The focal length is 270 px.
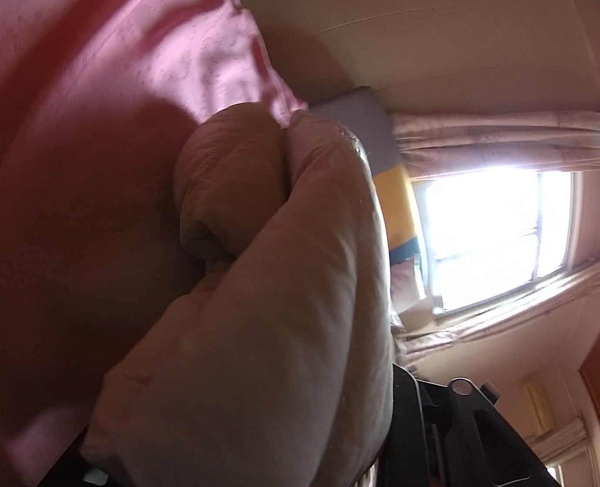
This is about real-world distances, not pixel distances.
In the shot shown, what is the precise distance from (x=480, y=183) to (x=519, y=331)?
4.680ft

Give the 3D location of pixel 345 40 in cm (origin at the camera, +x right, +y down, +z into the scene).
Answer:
(24.0, -108.0, 110.7)

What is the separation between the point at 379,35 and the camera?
1.068 meters

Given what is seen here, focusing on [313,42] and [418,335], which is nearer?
[313,42]

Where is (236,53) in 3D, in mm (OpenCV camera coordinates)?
(-83, -245, 275)

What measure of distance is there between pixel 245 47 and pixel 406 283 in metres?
1.263

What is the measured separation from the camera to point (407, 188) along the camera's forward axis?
1.249 m

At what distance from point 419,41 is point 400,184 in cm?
85.3

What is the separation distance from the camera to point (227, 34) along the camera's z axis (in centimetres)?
25.7

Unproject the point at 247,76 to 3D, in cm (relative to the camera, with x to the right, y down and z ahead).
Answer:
(-6.9, -22.2, 30.0)

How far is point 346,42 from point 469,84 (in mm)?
719

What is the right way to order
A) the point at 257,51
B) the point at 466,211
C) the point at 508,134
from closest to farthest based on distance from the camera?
the point at 257,51
the point at 508,134
the point at 466,211

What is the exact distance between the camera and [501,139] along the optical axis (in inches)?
42.78

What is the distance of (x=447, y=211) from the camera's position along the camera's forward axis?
159.2cm

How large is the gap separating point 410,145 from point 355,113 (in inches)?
15.29

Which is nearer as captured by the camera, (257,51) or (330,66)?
(257,51)

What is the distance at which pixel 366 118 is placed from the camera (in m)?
1.084

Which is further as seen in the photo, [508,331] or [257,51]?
[508,331]

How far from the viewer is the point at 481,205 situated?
1.507 meters

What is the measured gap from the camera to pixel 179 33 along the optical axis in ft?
0.444

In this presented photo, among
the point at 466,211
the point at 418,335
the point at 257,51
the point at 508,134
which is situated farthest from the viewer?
the point at 418,335

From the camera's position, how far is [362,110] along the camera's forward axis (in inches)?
42.11

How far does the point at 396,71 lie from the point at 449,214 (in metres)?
0.984
